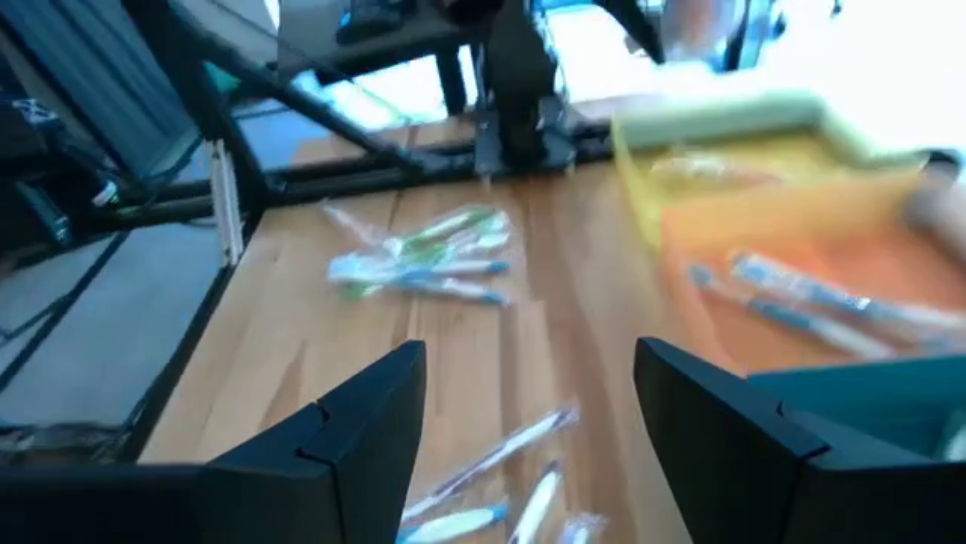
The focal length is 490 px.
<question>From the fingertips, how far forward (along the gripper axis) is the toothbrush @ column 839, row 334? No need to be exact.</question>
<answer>25 cm</answer>
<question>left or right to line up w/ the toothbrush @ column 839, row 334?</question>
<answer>right</answer>
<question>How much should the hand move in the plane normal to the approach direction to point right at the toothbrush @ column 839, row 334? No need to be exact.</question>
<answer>26 cm to the right and 13 cm down</answer>
